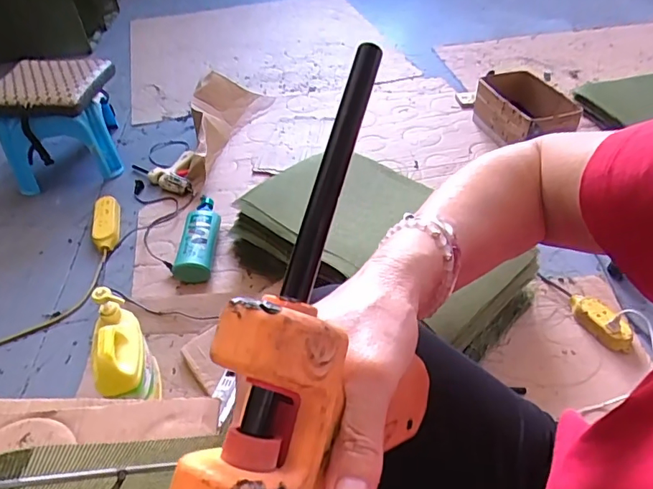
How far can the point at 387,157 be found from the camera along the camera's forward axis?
143.9cm

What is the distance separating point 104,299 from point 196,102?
89.8 cm

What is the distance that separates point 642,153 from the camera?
27.7 cm

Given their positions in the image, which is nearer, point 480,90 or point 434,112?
point 480,90

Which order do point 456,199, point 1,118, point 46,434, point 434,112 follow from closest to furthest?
point 456,199 < point 46,434 < point 1,118 < point 434,112

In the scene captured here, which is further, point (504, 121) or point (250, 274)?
point (504, 121)

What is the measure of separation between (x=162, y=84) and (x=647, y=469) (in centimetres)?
202.5

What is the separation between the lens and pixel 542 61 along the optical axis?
1.869 meters

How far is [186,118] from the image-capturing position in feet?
5.528

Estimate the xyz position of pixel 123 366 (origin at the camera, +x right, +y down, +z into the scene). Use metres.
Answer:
(-0.312, 0.187, 0.753)

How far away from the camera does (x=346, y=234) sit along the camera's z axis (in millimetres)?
980

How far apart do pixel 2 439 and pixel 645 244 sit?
0.596 metres

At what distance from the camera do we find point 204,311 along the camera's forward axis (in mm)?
1039

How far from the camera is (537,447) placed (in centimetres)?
47.2

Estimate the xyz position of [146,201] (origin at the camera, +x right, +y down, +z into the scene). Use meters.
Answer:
(-0.496, -0.119, 1.352)

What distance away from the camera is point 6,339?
103.5 cm

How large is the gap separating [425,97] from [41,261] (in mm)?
1297

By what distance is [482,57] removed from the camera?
6.362 feet

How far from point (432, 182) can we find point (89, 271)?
2.928 ft

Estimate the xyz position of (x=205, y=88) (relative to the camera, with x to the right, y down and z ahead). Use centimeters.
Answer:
(-37.4, -48.2, 151.8)

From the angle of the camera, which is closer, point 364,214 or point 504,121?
point 364,214

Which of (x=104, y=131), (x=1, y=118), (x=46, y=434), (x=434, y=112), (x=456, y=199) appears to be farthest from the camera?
(x=434, y=112)

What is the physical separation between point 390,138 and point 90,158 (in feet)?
2.890
